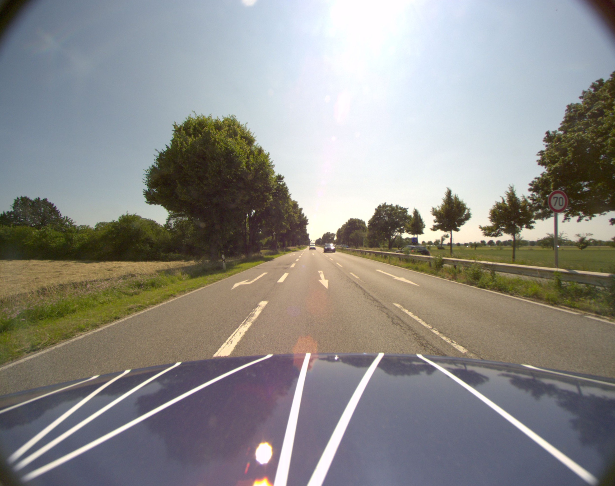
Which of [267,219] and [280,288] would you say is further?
[267,219]

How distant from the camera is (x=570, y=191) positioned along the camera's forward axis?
605 inches

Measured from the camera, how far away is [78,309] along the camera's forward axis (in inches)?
237

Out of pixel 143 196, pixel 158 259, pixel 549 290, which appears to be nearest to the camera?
pixel 549 290

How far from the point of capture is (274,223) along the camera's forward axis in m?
30.3

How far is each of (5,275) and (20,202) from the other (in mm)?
53401

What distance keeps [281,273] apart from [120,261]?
124 feet

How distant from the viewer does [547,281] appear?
18.8 feet

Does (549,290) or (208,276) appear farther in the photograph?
(208,276)

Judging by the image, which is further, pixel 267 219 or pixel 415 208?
pixel 415 208

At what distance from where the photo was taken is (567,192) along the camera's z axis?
15.6 meters

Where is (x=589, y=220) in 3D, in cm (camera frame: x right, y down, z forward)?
(2328, -203, 1788)

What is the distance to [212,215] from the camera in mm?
18022

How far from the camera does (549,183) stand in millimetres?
15312

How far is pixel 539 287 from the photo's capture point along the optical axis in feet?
21.7

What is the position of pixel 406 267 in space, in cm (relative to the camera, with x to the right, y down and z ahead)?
(581, 128, 1282)

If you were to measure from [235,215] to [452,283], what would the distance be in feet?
56.8

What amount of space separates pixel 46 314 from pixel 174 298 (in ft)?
8.58

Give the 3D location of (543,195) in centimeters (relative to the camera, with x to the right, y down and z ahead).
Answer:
(1750, -369, 1612)

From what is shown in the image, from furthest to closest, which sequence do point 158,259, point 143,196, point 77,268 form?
point 158,259
point 77,268
point 143,196

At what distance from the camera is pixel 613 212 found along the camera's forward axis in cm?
1423

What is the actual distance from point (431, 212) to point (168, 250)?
154 feet

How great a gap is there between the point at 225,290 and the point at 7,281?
73.3 ft
